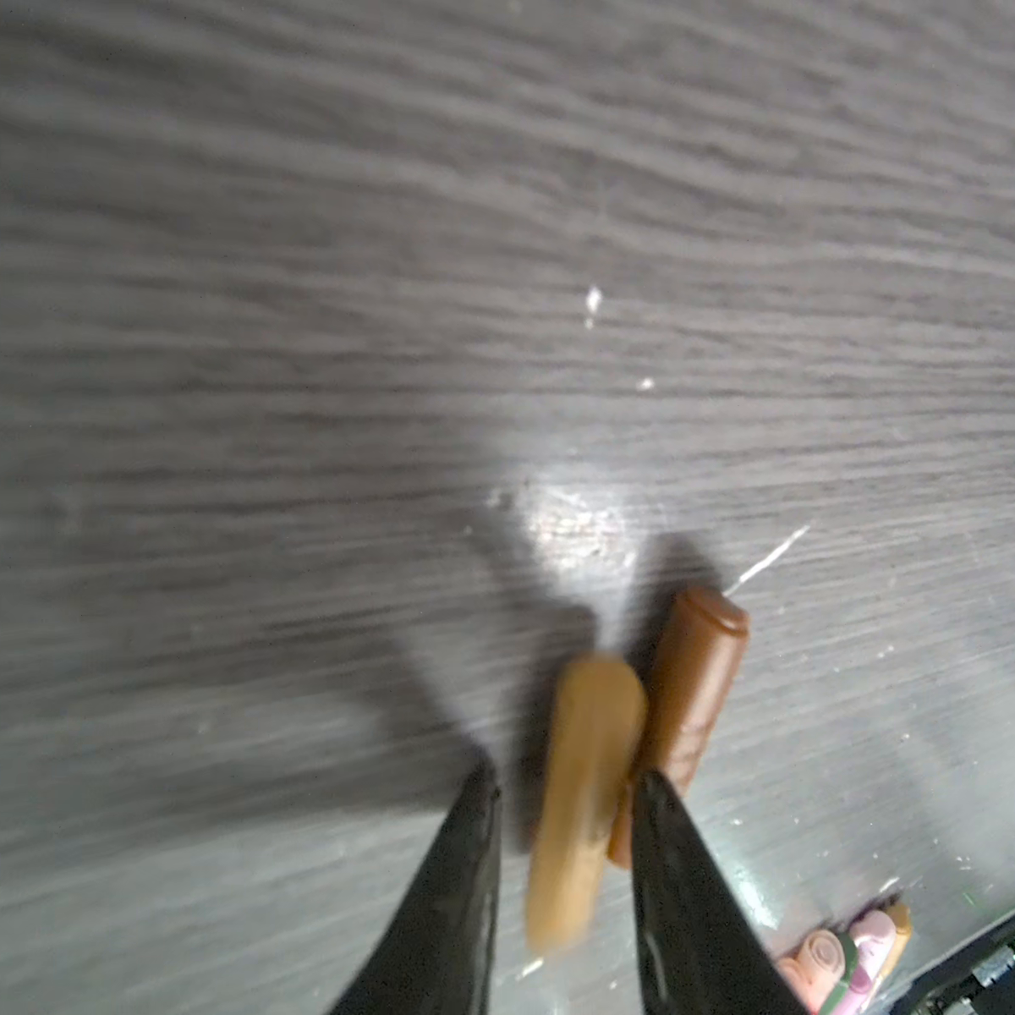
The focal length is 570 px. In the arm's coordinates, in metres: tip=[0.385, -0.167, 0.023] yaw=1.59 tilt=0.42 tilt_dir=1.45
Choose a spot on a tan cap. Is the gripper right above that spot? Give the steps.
Tan cap: pixel (577, 790)
Where the gripper would land: (556, 808)
Gap right in the image: about 0.002 m
Gap up in the image: about 0.008 m
Image right, in the arm's axes = (cos(yaw), sin(yaw)) = (cos(1.59), sin(1.59)) = (-0.019, 1.000)
Image up, in the arm's axes = (-sin(yaw), cos(yaw)) = (-1.000, -0.019)
Move = gap right * image right + gap up * image up = 0.002 * (-0.019, 1.000) + 0.008 * (-1.000, -0.019) = (-0.008, 0.002) m
Target = tip + move = (0.385, -0.167) + (-0.008, 0.002) = (0.377, -0.165) m
Distance to move = sqrt((-0.008)^2 + 0.002^2) = 0.008 m
Lined up (within 0.02 m)? 0.008 < 0.02, so yes
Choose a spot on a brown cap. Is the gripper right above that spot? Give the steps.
Brown cap: pixel (691, 693)
Where the gripper would land: (556, 808)
Gap right in the image: about 0.021 m
Gap up in the image: about 0.021 m
Image right, in the arm's axes = (cos(yaw), sin(yaw)) = (cos(1.59), sin(1.59)) = (-0.019, 1.000)
Image up, in the arm's axes = (-sin(yaw), cos(yaw)) = (-1.000, -0.019)
Move = gap right * image right + gap up * image up = 0.021 * (-0.019, 1.000) + 0.021 * (-1.000, -0.019) = (-0.021, 0.021) m
Target = tip + move = (0.385, -0.167) + (-0.021, 0.021) = (0.364, -0.146) m
Distance to move = sqrt((-0.021)^2 + 0.021^2) = 0.030 m
Lined up (within 0.02 m)? 0.030 >= 0.02, so no
